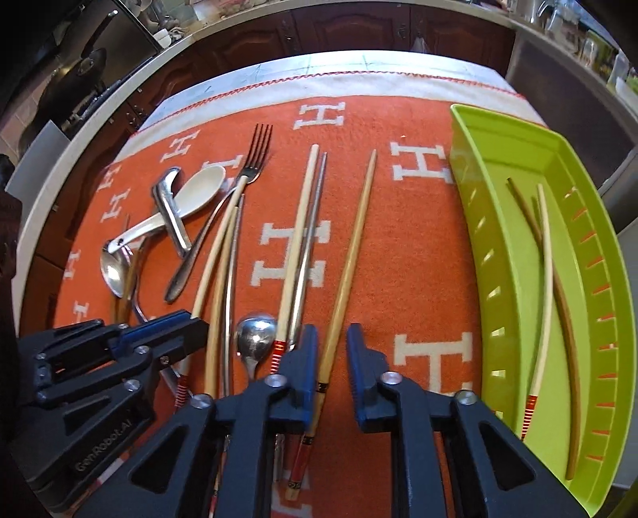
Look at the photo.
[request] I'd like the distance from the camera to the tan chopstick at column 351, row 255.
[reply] Approximately 14.0 centimetres
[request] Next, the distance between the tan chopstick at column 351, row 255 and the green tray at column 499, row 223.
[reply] Approximately 8.2 centimetres
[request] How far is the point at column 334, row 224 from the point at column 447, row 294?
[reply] Approximately 8.0 centimetres
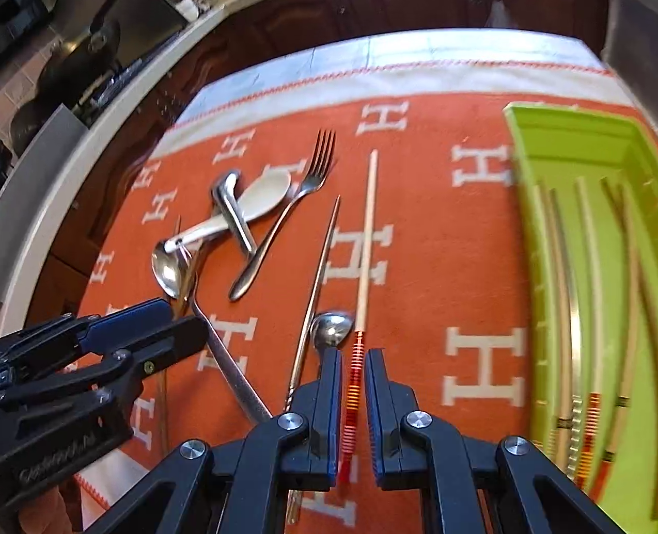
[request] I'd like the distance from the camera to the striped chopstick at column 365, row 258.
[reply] Approximately 20.7 centimetres
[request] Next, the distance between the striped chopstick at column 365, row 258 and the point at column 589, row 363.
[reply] Approximately 15.6 centimetres
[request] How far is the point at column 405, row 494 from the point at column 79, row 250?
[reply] Approximately 56.1 centimetres
